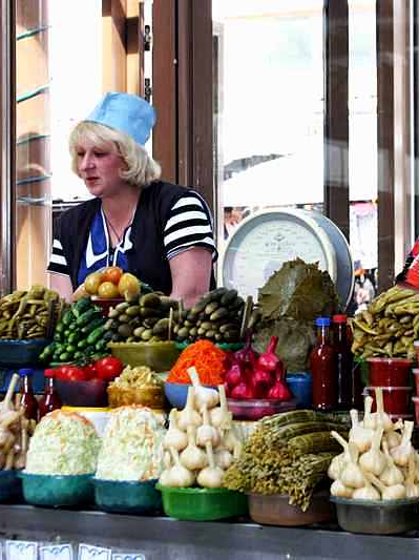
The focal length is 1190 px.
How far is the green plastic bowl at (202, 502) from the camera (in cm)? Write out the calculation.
Edge pixels: (162, 504), (247, 504)
Real size ≈ 17.5 cm
Size in the image = 247 − 162 = 85 px
Distance = focal length × real size ÷ size in the image = 1190 × 17.5 ÷ 85 = 245.0 cm
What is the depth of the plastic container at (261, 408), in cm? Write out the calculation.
Edge pixels: (228, 407), (295, 408)
Real size ≈ 15.2 cm
Size in the image = √((295 − 228)² + (408 − 407)²) = 67 px
Distance = focal length × real size ÷ size in the image = 1190 × 15.2 ÷ 67 = 270.0 cm
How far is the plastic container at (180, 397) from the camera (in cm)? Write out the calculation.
Edge pixels: (165, 396), (218, 400)
Real size ≈ 12.5 cm
Size in the image = √((218 − 165)² + (400 − 396)²) = 53 px
Distance = focal length × real size ÷ size in the image = 1190 × 12.5 ÷ 53 = 280.7 cm
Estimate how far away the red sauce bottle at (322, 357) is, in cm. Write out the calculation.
Edge pixels: (320, 316), (325, 410)
Real size ≈ 21.7 cm
Size in the image = √((325 − 320)² + (410 − 316)²) = 94 px
Distance = focal length × real size ÷ size in the image = 1190 × 21.7 ÷ 94 = 274.7 cm
